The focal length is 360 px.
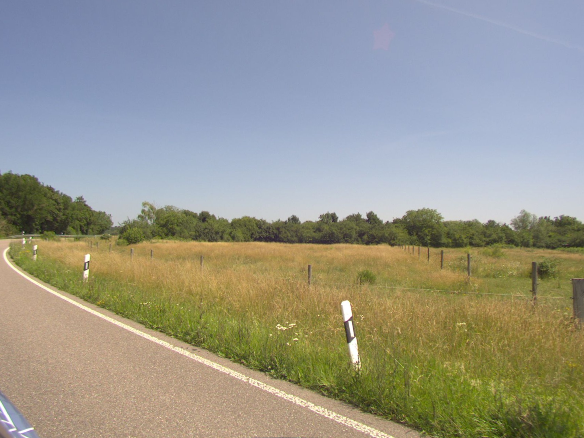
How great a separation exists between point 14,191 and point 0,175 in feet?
17.7

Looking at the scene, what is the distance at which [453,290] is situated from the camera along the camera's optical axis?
16.3m

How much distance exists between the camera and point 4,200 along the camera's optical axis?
229 ft

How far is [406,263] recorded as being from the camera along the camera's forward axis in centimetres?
3352

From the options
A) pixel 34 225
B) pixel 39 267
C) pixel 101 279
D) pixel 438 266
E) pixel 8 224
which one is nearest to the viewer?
pixel 101 279

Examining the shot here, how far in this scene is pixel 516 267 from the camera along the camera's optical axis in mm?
27378

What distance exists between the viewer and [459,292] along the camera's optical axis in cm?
1610

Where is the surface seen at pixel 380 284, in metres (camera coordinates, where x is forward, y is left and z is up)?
(20.12, -4.86, -3.51)

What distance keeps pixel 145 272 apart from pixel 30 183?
2923 inches

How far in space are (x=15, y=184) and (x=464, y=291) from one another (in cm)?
8003

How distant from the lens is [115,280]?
12312 millimetres

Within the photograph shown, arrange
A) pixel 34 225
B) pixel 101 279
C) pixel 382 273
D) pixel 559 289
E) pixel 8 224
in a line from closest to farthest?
pixel 101 279
pixel 559 289
pixel 382 273
pixel 8 224
pixel 34 225

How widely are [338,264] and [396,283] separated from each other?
11047 millimetres

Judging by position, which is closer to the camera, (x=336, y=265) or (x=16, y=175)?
(x=336, y=265)

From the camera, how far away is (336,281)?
62.3 ft

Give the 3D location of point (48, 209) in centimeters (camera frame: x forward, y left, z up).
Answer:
(7421, 5022, 183)

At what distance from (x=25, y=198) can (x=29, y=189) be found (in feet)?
6.10

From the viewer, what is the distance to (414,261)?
35536 millimetres

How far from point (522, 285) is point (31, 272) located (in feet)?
75.7

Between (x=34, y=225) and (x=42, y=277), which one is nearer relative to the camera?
(x=42, y=277)

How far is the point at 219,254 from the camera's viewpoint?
37623 millimetres

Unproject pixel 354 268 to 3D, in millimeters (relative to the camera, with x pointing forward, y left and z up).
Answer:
(28326, -4826, -3729)

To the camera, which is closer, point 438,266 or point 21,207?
point 438,266
